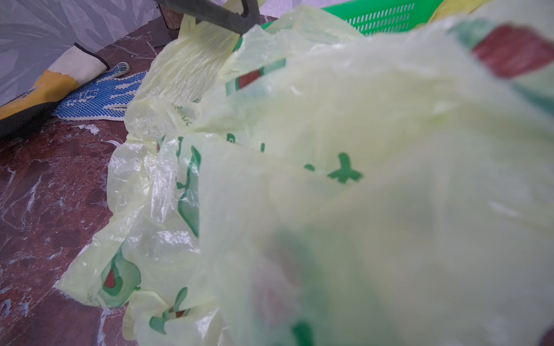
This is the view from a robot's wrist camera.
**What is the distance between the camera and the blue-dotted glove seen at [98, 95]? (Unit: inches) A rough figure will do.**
Depth: 14 in.

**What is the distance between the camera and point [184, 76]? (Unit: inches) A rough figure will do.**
Depth: 7 in.

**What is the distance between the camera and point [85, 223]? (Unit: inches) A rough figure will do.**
Depth: 9 in.

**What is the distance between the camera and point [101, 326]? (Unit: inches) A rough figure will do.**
Depth: 7 in.

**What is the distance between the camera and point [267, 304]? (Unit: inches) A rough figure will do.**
Depth: 3 in.

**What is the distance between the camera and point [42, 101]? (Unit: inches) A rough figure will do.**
Depth: 13 in.

